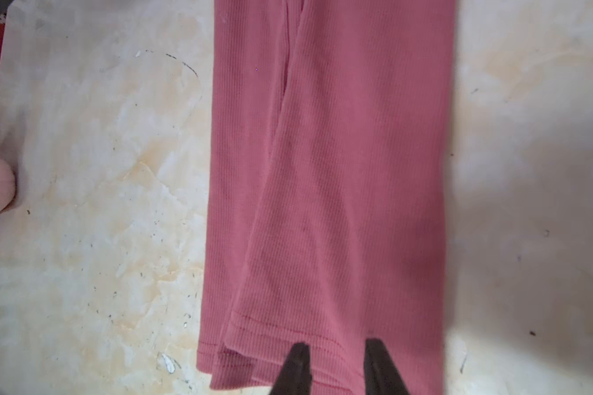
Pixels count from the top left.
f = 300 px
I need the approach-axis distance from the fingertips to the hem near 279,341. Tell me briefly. 50 mm in the pointing direction.
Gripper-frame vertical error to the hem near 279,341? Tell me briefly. Go 50 mm down.
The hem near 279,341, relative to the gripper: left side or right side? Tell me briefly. From what I can see, left.
